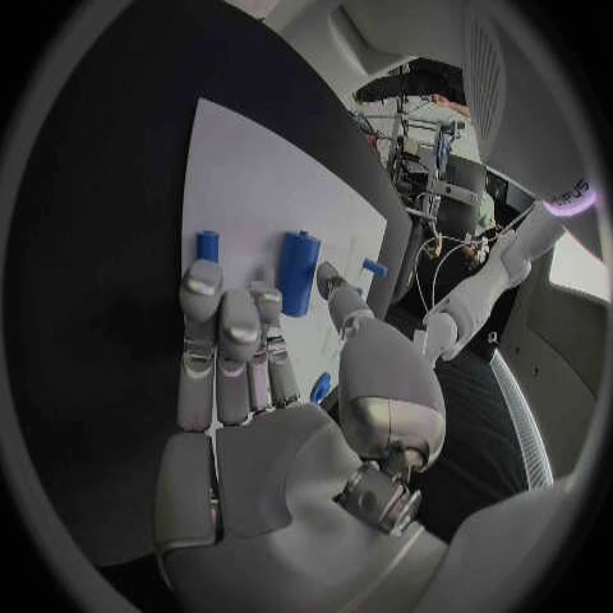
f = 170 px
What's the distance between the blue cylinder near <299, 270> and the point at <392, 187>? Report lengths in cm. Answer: The point at <392, 187> lies at a distance from the blue cylinder near <299, 270> of about 32.1 cm.
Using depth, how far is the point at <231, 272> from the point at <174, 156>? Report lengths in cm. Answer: A straight line from the point at <231, 272> to the point at <174, 156> would be 8.0 cm long.
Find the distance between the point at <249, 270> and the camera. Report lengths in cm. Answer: From the viewpoint of this photo, the point at <249, 270> is 14.0 cm away.
